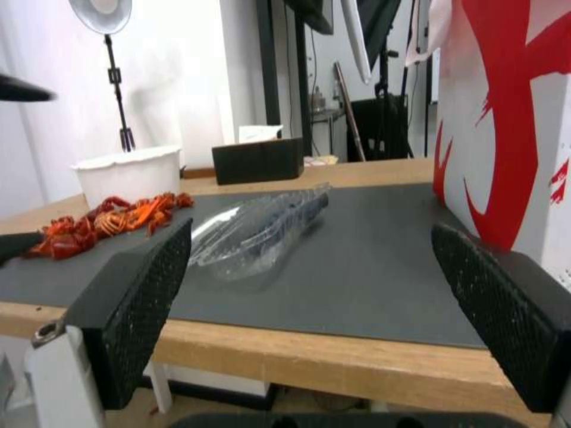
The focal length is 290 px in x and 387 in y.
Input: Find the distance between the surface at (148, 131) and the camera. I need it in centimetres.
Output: about 100.6 centimetres
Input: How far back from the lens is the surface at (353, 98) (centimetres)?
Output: about 276.7 centimetres
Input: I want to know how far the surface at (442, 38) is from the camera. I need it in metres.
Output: about 0.272 metres
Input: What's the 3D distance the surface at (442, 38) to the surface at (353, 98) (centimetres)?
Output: about 264.1 centimetres
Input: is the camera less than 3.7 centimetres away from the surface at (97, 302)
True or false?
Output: false
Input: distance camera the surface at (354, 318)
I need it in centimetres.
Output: about 24.1 centimetres
